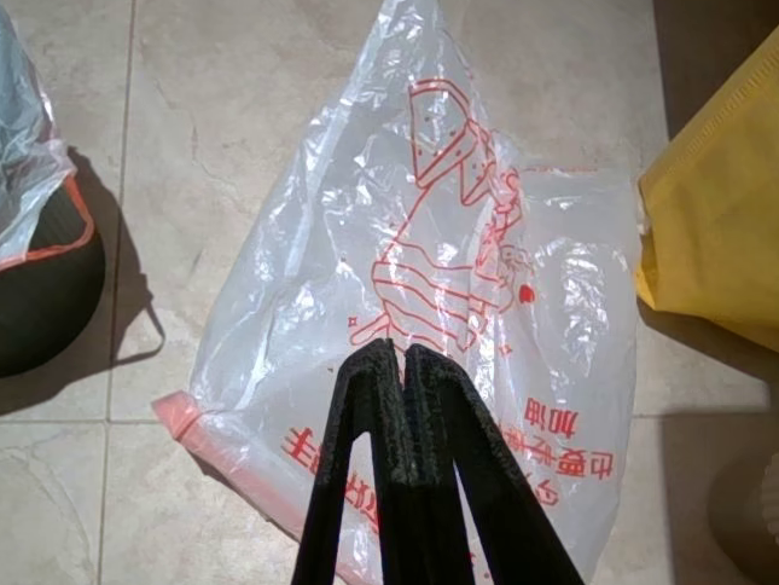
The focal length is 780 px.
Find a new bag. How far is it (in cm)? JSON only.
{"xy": [434, 241], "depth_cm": 63.1}
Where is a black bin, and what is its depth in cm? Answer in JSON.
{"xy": [11, 314], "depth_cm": 57.7}
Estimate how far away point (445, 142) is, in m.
0.619
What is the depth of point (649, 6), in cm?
74.5
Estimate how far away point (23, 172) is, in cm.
46.9
